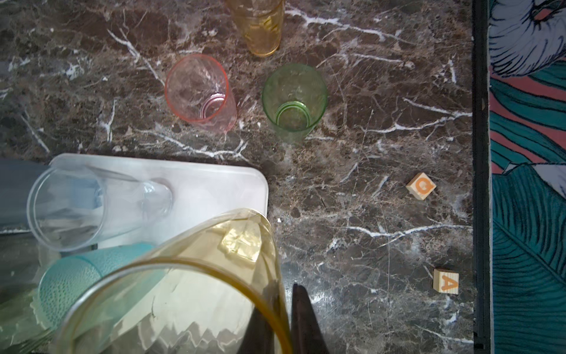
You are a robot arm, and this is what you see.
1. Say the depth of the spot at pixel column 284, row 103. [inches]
13 in.
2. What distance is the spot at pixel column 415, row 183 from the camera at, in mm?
316 mm.
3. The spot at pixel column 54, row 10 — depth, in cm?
37 cm.
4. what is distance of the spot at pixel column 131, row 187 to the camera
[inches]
9 in.
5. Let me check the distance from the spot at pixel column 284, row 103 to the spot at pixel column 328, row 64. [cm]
10 cm.
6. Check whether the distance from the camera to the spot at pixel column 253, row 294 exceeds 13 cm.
No.
